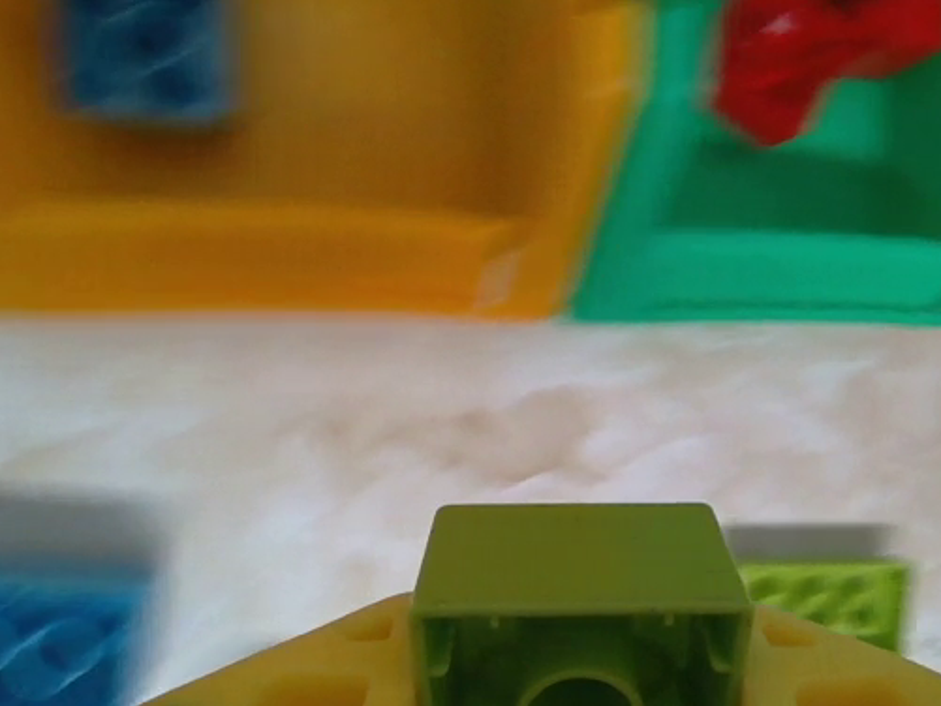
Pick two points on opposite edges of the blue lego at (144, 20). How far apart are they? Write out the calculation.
Real size ≈ 3.5 cm
Endpoints: (57, 20), (233, 20)
Size in the image = 233 − 57 = 176 px
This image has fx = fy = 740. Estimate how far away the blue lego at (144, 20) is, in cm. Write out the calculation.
Depth = focal length × real size / size in the image = 740 × 3.5 / 176 = 14.7 cm
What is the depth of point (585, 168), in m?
0.132
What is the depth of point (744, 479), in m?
0.225
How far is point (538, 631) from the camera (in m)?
0.075
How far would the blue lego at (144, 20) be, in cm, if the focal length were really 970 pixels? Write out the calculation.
Depth = focal length × real size / size in the image = 970 × 3.5 / 176 = 19.3 cm
